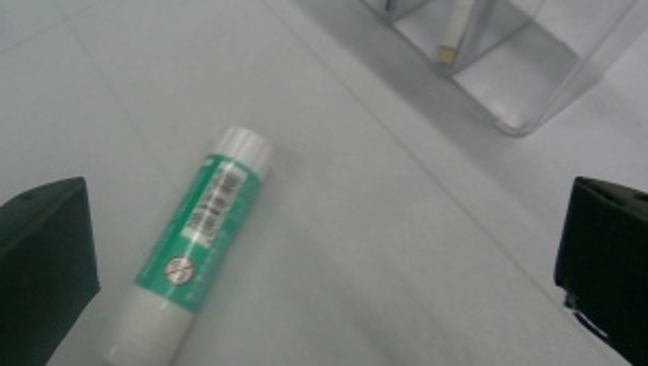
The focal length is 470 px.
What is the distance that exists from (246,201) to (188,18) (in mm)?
120

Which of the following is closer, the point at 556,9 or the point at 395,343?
the point at 556,9

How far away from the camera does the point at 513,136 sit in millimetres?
211

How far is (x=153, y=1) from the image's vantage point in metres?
0.24

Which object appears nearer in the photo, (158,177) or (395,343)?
(395,343)

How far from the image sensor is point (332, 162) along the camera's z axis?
205mm

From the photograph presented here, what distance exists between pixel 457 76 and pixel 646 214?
14.8cm

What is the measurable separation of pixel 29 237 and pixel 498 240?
16.9cm

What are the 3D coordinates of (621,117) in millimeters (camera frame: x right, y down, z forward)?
(129, -29, 216)

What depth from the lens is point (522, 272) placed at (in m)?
0.19

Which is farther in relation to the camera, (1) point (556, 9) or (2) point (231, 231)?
(2) point (231, 231)

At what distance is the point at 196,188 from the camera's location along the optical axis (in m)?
0.17

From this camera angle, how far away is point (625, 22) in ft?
0.50

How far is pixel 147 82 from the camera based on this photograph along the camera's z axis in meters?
0.22

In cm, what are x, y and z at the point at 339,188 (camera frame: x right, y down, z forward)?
(0.6, 0.2, 19.9)

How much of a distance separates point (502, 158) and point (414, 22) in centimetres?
7.6

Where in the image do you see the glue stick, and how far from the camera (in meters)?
(192, 248), 0.163 meters

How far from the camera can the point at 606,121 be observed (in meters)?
0.21
